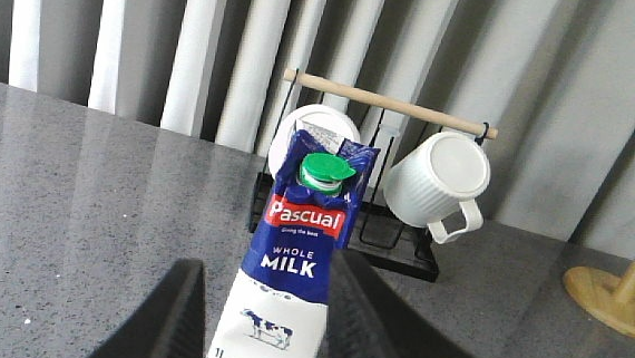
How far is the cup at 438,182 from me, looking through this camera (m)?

0.557 m

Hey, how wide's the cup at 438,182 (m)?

0.117 m

